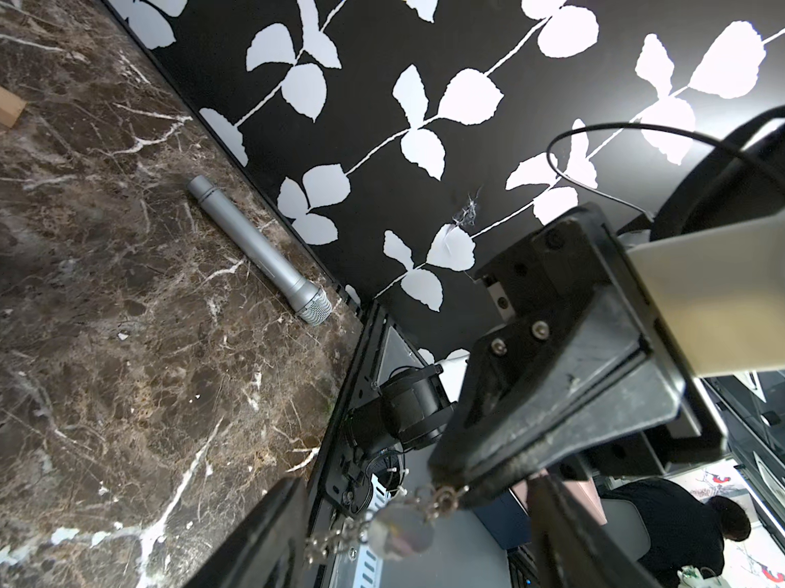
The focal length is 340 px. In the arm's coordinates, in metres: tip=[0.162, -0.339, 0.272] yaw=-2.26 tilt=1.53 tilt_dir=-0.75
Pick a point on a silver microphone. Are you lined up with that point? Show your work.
Silver microphone: pixel (305, 296)
Where the gripper would land if lowered vertically: (417, 489)
Offset right in the image ~ 0.028 m (measured parallel to the ground, though from here the point appears left of the landing spot)
Offset up in the image ~ 0.353 m
Image right, in the arm's axes = (cos(yaw), sin(yaw)) = (cos(-2.26), sin(-2.26)) = (-0.636, -0.772)
Image up, in the arm's axes = (-sin(yaw), cos(yaw)) = (0.772, -0.636)
Move = offset right * image right + offset up * image up = 0.028 * (-0.636, -0.772) + 0.353 * (0.772, -0.636) = (0.255, -0.246) m
New position = tip + move = (0.162, -0.339) + (0.255, -0.246) = (0.417, -0.585) m
Distance to move = sqrt(0.255**2 + (-0.246)**2) = 0.354 m
Lined up (within 0.02 m)? 0.354 >= 0.02, so no
